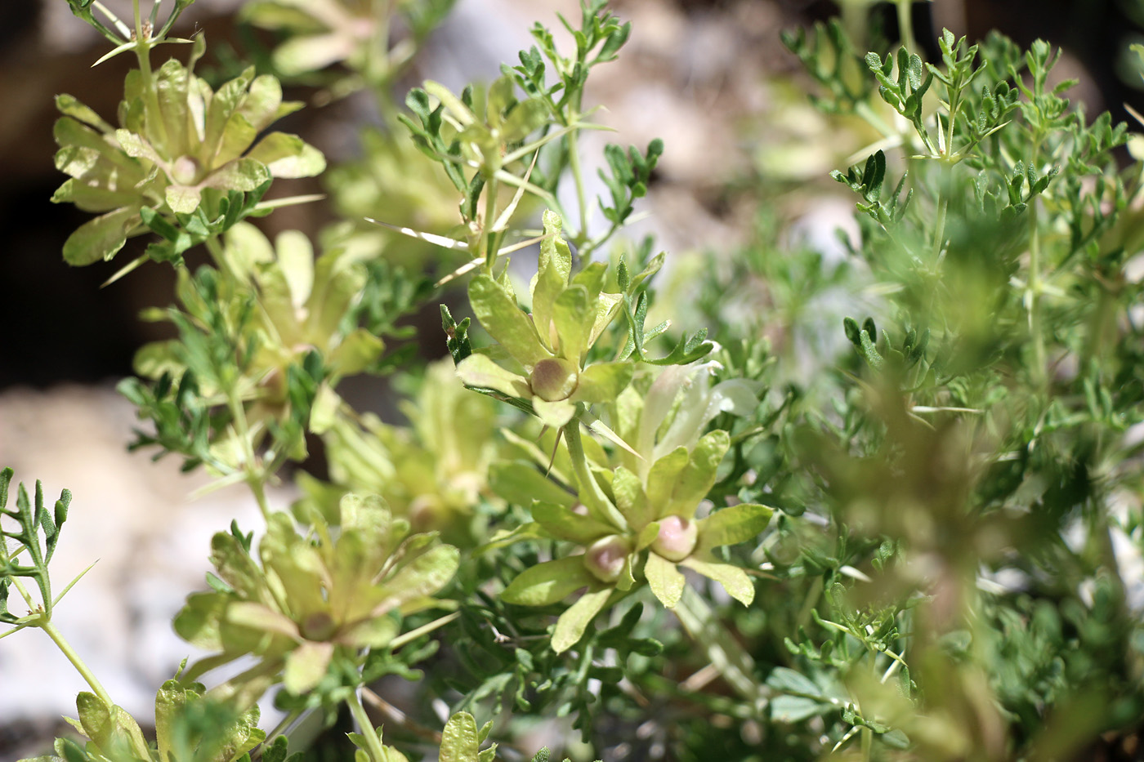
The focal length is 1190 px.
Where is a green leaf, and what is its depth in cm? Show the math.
Pixel: (549, 584)
Edge pixels: (501, 595), (591, 573)
Size in pixels = √((591 − 501)² + (595 − 573)²) = 93 px
True size ≈ 1.1 cm
Distance = focal length × true size / size in pixels = 1190 × 1.1 / 93 = 14.1 cm
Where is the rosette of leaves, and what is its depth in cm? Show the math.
Pixel: (311, 596)
Edge pixels: (190, 642), (451, 545)
Size in pixels = √((451 − 190)² + (642 − 545)²) = 278 px
True size ≈ 3.2 cm
Distance = focal length × true size / size in pixels = 1190 × 3.2 / 278 = 13.7 cm
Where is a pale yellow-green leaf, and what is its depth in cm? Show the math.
Pixel: (506, 320)
Edge pixels: (472, 279), (538, 362)
Size in pixels = √((538 − 472)² + (362 − 279)²) = 106 px
True size ≈ 1.1 cm
Distance = focal length × true size / size in pixels = 1190 × 1.1 / 106 = 12.3 cm
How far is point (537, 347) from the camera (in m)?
0.128
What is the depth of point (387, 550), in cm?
13.7
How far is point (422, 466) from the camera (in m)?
0.185
